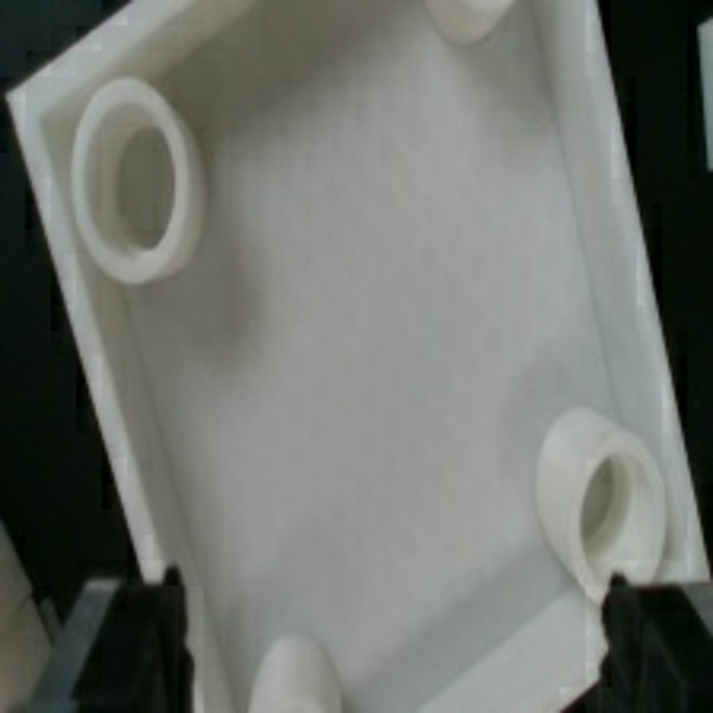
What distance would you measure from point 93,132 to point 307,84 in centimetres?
6.7

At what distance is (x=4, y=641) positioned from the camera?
0.160 metres

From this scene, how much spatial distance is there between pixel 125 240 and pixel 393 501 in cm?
10.5

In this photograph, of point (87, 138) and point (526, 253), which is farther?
point (526, 253)

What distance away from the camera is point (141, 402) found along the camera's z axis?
0.554 feet

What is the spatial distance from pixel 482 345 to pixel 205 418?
101 millimetres

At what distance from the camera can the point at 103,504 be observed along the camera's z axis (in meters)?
0.177

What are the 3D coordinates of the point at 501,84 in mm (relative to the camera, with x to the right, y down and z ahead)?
(50, -54, 180)

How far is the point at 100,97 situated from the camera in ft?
0.485

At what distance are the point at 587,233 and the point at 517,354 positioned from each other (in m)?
0.034

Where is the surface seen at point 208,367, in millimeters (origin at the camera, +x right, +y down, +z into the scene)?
(-54, 3, 177)

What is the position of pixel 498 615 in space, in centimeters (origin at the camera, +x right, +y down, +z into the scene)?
(5.2, 5.7, 19.2)

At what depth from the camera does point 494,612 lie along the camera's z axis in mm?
192

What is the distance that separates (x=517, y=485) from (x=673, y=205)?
8.3 cm

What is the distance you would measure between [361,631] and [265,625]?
0.035m

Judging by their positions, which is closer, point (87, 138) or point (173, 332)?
point (87, 138)

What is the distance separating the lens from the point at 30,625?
0.170 metres

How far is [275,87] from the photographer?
0.174 m

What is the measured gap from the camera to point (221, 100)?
17.2 centimetres

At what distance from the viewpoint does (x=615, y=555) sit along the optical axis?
0.177 meters
